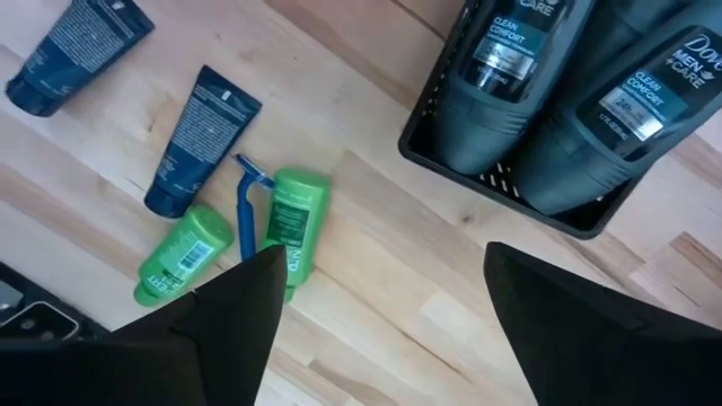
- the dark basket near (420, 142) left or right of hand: Right.
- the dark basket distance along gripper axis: 8.9 cm.
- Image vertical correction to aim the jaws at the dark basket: Up.
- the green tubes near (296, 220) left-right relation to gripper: Left.
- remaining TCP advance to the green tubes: 12.4 cm.
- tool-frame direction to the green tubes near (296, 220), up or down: Down.
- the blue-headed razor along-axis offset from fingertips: 13.5 cm.
